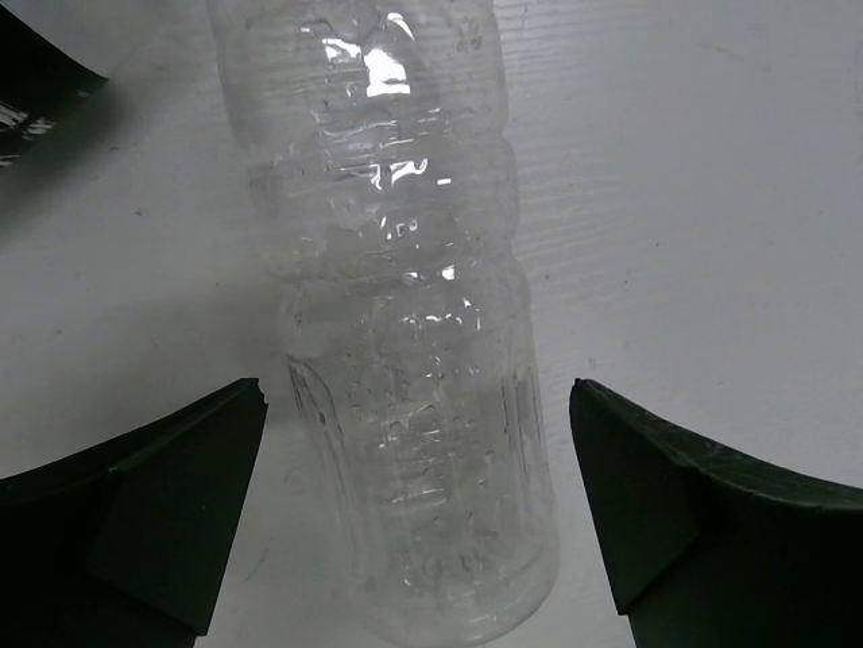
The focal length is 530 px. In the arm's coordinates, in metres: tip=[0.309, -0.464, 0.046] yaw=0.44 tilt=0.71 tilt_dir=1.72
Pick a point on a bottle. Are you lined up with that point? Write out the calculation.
Bottle: pixel (367, 104)
Going straight down, the gripper lands at: (405, 375)
Error right in the image ≈ -0.009 m
Error up in the image ≈ 0.078 m
Image right, in the arm's axes = (cos(yaw), sin(yaw)) = (cos(0.44), sin(0.44)) = (0.905, 0.426)
Image up, in the arm's axes = (-sin(yaw), cos(yaw)) = (-0.426, 0.905)
Move = error right * image right + error up * image up = -0.009 * (0.905, 0.426) + 0.078 * (-0.426, 0.905) = (-0.041, 0.067) m
Goal = tip + move = (0.309, -0.464) + (-0.041, 0.067) = (0.268, -0.397) m
Distance to move = sqrt((-0.041)^2 + 0.067^2) = 0.079 m
Lined up (within 0.02 m)? 0.079 >= 0.02, so no
